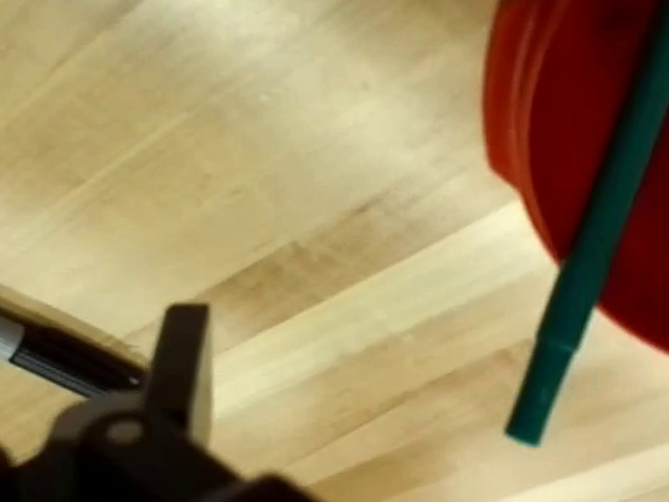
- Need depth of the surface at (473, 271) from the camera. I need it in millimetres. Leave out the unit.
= 272
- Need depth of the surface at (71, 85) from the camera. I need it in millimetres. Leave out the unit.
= 230
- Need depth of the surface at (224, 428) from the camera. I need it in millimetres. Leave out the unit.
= 331
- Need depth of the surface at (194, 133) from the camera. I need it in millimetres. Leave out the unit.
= 239
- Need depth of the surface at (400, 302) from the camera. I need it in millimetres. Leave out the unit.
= 283
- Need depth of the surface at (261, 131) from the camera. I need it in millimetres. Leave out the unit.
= 238
